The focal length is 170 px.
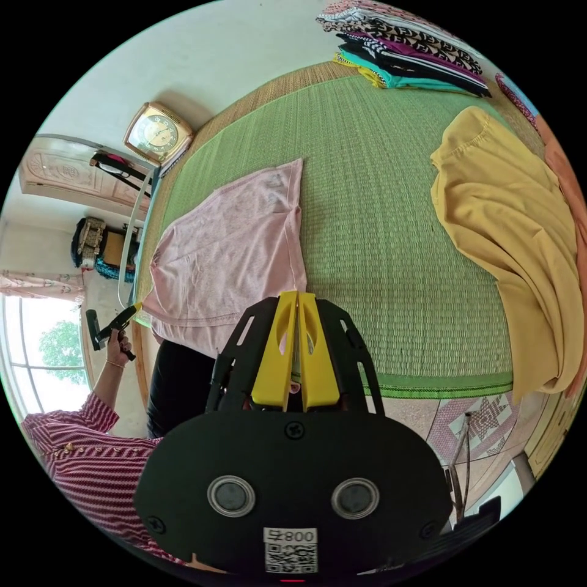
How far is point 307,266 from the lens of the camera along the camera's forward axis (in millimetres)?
249

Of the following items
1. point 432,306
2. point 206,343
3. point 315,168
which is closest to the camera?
point 432,306

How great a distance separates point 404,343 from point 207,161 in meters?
0.75

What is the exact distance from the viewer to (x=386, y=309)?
193 mm

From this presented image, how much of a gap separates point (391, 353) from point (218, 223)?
42.2cm

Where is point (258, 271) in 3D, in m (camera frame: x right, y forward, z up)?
(-0.061, 0.273, 0.044)

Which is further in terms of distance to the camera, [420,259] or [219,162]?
[219,162]

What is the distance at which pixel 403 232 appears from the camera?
0.19 m

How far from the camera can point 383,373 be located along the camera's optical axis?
7.22 inches

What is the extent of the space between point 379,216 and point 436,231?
3.25 inches

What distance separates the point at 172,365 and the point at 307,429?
53.6cm

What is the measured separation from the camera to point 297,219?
0.26 meters

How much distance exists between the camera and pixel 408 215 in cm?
18.7

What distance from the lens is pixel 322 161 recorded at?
25.1cm

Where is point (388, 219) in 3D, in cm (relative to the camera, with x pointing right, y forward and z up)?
(12.7, 20.0, 10.8)

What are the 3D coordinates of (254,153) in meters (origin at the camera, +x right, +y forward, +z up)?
(-0.104, 0.336, 0.365)

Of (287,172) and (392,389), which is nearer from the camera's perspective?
(392,389)

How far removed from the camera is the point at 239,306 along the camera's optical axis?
0.29m

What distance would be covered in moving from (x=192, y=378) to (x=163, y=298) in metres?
0.26

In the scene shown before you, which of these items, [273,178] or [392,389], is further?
[273,178]

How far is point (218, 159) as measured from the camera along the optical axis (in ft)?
1.35

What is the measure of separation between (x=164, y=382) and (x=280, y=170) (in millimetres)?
623

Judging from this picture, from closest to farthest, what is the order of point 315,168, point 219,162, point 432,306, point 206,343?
point 432,306
point 315,168
point 206,343
point 219,162
